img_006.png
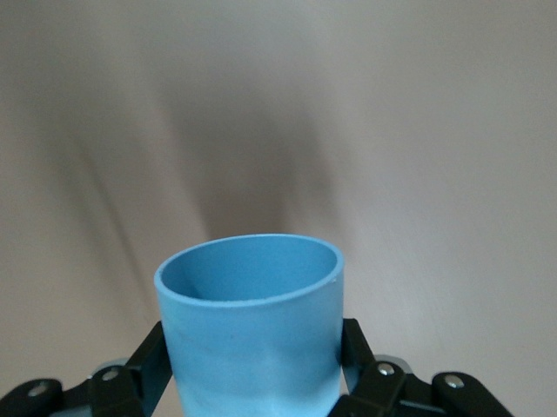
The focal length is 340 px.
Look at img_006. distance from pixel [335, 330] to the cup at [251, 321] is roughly 4 cm
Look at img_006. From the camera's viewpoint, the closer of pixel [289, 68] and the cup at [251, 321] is the cup at [251, 321].
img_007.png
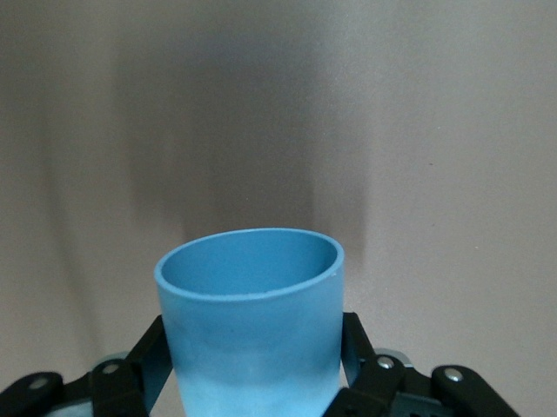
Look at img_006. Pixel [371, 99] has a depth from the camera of 26 cm.
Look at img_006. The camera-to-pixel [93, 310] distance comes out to 31 cm.
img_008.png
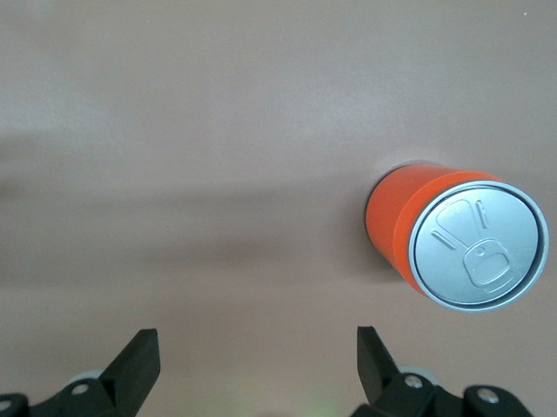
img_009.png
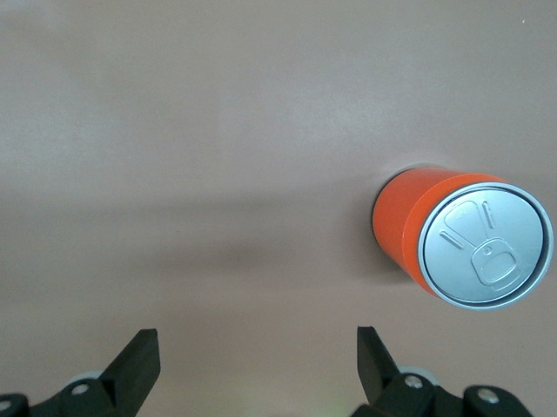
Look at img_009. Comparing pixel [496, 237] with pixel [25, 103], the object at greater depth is pixel [25, 103].
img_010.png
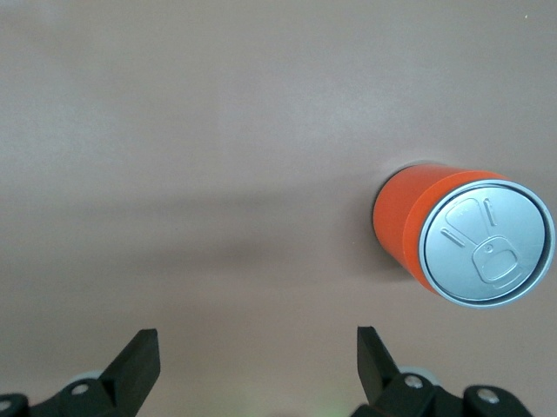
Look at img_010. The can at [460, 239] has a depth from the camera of 41 cm.
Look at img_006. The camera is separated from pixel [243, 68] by 27 cm.
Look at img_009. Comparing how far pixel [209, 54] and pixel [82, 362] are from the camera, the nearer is pixel [209, 54].
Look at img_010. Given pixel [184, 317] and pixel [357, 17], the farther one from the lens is pixel [184, 317].
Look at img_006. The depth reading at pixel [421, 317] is 27 cm.
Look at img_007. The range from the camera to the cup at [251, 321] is 11 cm.
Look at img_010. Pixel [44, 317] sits 68 cm from the camera.
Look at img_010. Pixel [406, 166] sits 60 cm from the camera.
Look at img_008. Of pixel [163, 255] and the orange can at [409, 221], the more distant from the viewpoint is pixel [163, 255].
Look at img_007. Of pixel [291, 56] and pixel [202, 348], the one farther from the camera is pixel [291, 56].
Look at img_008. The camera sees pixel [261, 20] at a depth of 55 cm.
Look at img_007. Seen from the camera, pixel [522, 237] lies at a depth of 20 cm.
